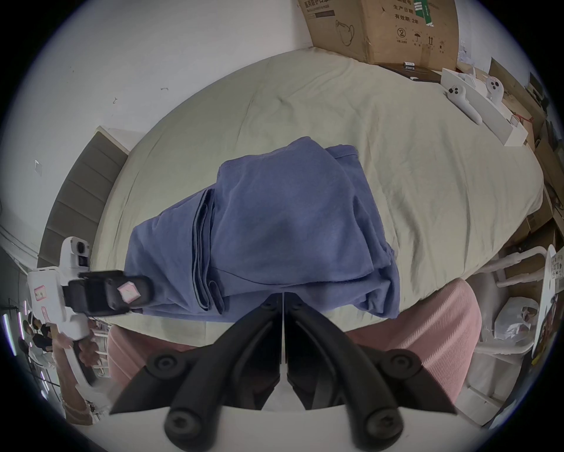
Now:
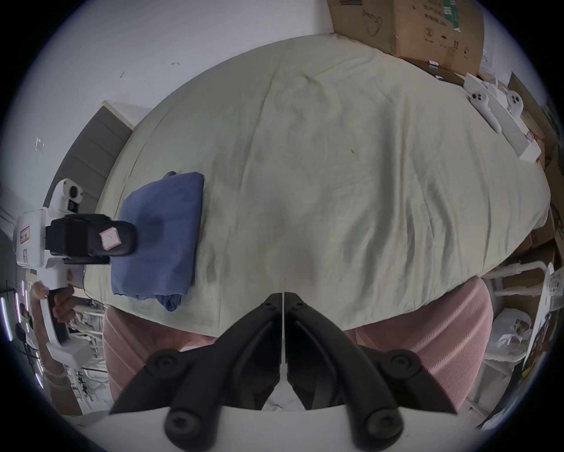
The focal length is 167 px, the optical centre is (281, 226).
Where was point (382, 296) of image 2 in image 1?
[348, 307]
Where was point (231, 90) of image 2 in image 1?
[214, 117]
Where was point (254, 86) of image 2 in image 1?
[234, 112]
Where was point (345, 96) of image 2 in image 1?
[314, 115]
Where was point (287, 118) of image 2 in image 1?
[260, 145]
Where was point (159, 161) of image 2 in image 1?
[152, 190]
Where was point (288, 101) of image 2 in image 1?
[262, 127]
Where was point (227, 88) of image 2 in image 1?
[211, 115]
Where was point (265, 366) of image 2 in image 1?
on the gripper
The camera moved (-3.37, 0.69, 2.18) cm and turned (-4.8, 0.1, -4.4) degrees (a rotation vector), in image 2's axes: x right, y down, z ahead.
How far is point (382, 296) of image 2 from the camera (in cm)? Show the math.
In image 1: (348, 307)
Lens distortion: too large to triangulate
Depth ≈ 12.5 cm
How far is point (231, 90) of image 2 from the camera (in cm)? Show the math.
In image 1: (214, 117)
Lens distortion: too large to triangulate
Depth ≈ 33.6 cm
